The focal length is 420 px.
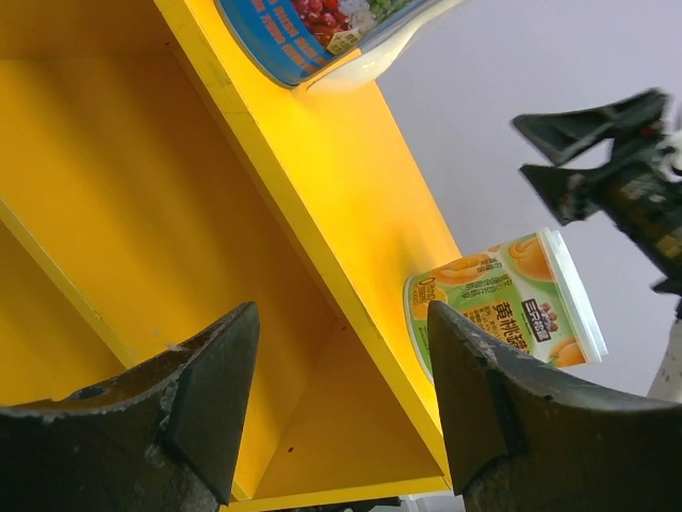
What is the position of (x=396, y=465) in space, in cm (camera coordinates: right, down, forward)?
(3.1, 13.1, 25.8)

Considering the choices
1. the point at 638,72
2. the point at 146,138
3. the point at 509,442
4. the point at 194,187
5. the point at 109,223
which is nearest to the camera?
the point at 509,442

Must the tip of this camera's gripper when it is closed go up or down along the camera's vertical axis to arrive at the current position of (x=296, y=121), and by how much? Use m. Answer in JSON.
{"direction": "up", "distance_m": 0.084}

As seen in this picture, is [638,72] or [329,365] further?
[638,72]

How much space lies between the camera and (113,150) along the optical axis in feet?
0.966

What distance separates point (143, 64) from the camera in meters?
0.348

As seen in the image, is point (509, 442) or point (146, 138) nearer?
point (509, 442)

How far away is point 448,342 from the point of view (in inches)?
4.57

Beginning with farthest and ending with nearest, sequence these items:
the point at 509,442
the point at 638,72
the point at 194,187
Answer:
1. the point at 638,72
2. the point at 194,187
3. the point at 509,442

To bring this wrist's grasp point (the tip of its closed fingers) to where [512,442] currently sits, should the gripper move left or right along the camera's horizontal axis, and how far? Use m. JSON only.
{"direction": "right", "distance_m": 0.032}

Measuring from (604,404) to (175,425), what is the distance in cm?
7.1

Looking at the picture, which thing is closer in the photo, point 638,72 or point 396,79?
point 638,72

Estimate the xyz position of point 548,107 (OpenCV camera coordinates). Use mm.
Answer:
(352, -259, 722)

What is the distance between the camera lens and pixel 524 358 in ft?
0.303

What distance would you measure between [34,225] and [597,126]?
1.440 ft

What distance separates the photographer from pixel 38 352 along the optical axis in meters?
0.355

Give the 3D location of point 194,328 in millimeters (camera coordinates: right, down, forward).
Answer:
(-112, 53, 303)

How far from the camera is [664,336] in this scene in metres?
0.711

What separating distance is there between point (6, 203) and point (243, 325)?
0.624 ft

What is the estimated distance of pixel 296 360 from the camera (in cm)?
39.1

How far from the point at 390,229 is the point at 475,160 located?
592mm

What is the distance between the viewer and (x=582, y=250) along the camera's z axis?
73.8 centimetres

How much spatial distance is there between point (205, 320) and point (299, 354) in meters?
0.114

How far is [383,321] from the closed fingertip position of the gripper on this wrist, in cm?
6.3

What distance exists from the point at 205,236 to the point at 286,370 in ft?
0.452

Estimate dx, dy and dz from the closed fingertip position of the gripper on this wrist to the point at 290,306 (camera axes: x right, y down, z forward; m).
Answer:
(-0.054, 0.032, 0.262)

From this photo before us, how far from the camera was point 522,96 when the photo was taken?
733 mm
